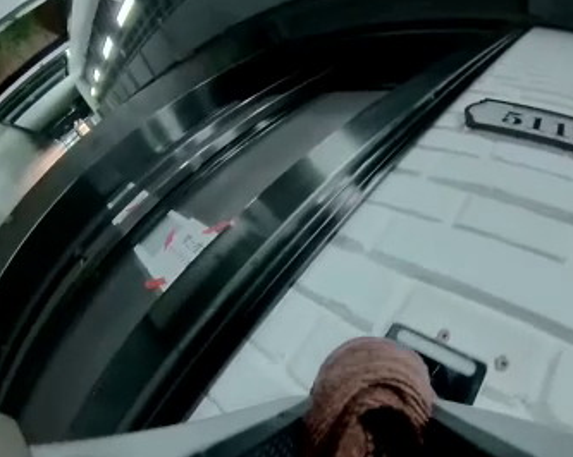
(1) At what distance from the camera does pixel <439, 102> appear? Measure in centimeters.
Solution: 37.2 cm
(2) Quick check: how far is pixel <250, 115> from pixel <439, 102>? Measure in centimeters.
Solution: 89.8 cm
(3) How far off is pixel <386, 279> from whoever took this picture? Measure in centimeters.
Solution: 21.4 cm
(4) Where along the depth axis is pixel <310, 31>, counting from the camera? Measure in centimeters.
Solution: 204.3 cm
(5) What is the direct line distance between pixel <362, 97> and pixel <310, 31>? Measure in centimeters.
Solution: 144.9 cm
(6) What's the range from the camera to pixel <362, 97>? Measure in centimeters.
Solution: 110.9 cm
(7) Which lies at a shorter distance from the camera: pixel <250, 115> or pixel <334, 320>?
Solution: Pixel <334, 320>
(8) Please determine how far apart pixel <386, 279> and pixel <434, 241> are. Measure in centimeters.
Solution: 6.2 cm
